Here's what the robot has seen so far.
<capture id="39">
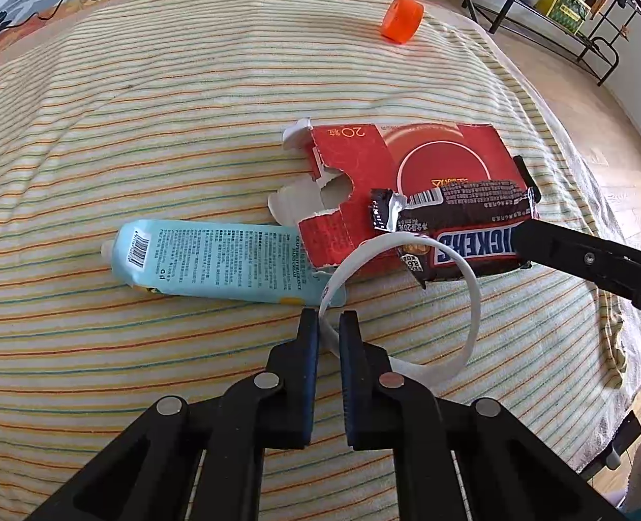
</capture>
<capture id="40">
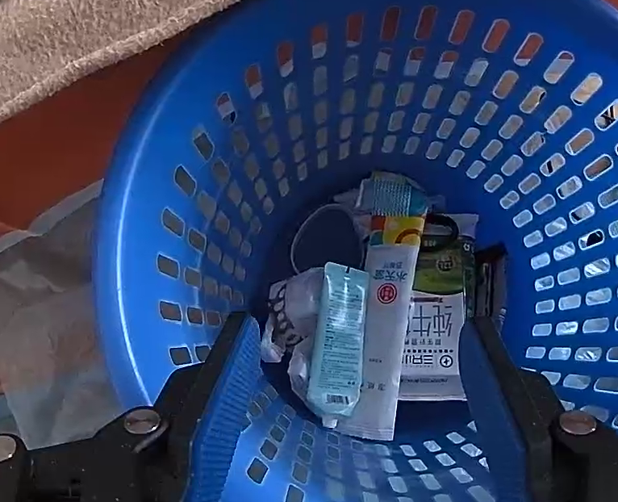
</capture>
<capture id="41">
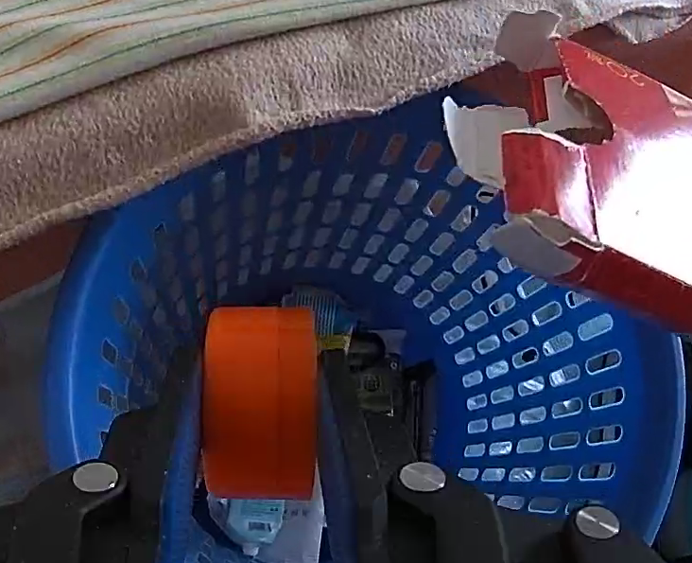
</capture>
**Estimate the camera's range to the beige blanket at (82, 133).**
0.138 m.

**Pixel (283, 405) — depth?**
0.112 m.

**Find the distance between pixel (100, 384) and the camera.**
0.205 m.

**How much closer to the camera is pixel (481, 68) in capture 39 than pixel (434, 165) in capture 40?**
0.101 m.

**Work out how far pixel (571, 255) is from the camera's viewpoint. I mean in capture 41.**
0.098 m.

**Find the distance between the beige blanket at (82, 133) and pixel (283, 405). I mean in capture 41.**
0.088 m.

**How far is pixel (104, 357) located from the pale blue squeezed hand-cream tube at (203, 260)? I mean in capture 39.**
0.064 m.

